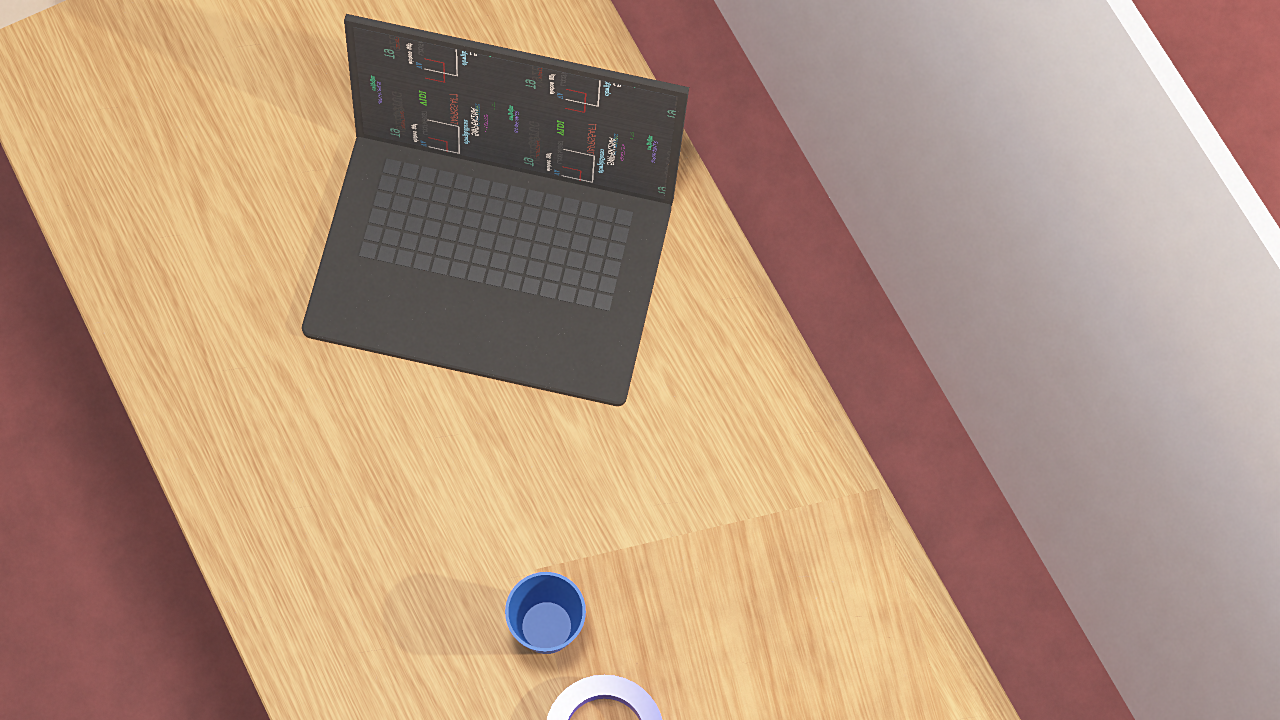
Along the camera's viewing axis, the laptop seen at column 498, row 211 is 2.25 m out.
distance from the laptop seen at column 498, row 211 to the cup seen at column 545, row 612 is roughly 0.42 m
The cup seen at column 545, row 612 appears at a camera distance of 2.13 m.
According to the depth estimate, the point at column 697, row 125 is 3.07 m from the camera.
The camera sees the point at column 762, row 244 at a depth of 3.02 m.
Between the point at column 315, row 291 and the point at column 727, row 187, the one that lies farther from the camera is the point at column 727, row 187.
